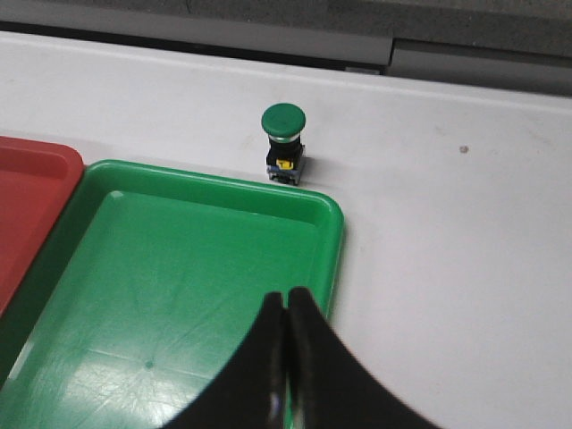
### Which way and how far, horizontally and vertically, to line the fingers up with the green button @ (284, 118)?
0.4 cm to the left / 0.8 cm up

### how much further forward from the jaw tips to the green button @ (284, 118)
About 27.7 cm

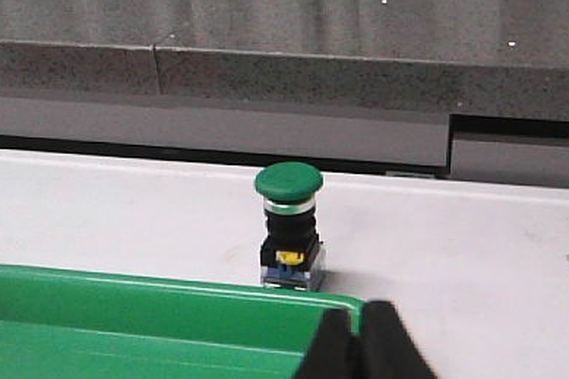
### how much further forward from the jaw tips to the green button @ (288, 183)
About 26.5 cm

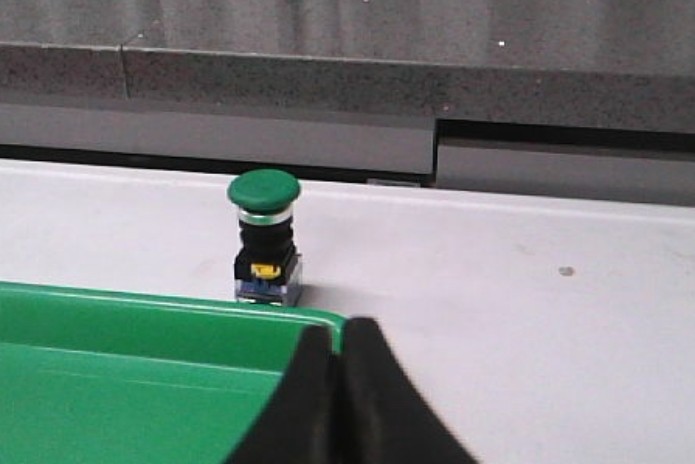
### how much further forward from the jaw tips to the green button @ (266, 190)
About 26.9 cm

